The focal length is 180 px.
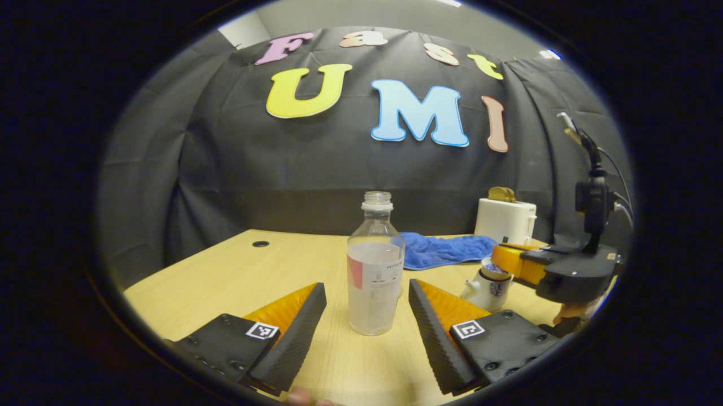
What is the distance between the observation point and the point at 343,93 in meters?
0.58

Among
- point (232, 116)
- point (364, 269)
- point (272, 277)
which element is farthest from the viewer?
point (232, 116)

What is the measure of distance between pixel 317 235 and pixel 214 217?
1.733 ft

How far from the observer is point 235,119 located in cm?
57.3

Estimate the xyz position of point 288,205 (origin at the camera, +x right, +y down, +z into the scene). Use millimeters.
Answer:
(-285, -4, 646)

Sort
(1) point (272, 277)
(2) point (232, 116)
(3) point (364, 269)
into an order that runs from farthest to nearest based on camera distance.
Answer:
1. (2) point (232, 116)
2. (1) point (272, 277)
3. (3) point (364, 269)

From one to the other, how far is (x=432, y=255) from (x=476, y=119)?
2.295 feet

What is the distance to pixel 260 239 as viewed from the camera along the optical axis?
0.55m

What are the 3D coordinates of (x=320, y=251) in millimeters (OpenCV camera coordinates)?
(-125, 150, 506)

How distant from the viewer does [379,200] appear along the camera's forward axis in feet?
0.53

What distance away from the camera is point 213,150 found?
0.59 m

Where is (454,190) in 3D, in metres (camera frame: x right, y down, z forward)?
(0.364, -0.070, 0.649)

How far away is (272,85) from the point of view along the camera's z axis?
1.835ft

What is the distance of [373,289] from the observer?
6.44 inches

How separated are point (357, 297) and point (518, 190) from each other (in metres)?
0.94

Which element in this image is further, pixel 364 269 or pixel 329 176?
pixel 329 176

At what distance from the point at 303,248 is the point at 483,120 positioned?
0.95 metres

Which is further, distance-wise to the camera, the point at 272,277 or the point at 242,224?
the point at 242,224

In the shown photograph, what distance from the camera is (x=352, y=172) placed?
0.64 m

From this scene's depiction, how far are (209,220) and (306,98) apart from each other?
770mm

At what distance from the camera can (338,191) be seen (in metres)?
0.65

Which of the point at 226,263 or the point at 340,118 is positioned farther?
the point at 340,118

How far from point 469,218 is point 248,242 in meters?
0.85
